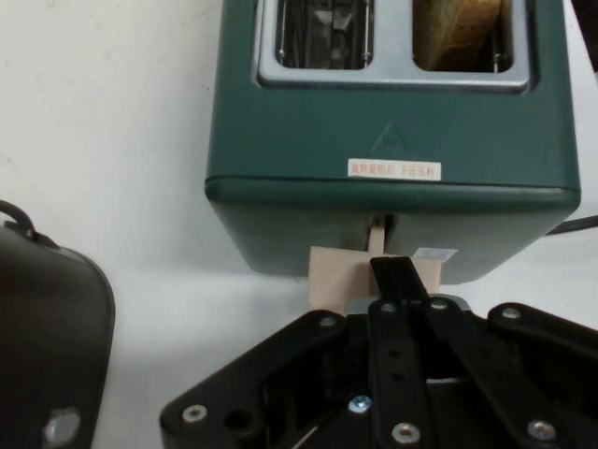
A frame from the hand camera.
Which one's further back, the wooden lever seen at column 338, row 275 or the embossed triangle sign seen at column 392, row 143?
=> wooden lever
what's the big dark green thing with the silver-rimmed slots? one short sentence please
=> it's a toaster.
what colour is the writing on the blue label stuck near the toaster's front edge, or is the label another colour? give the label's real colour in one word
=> white
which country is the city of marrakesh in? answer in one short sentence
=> marrakesh is in morocco.
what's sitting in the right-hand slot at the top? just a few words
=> a slice of bread
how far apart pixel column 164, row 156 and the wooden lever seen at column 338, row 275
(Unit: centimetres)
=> 18.3
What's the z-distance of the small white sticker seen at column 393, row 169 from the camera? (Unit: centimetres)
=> 18.7
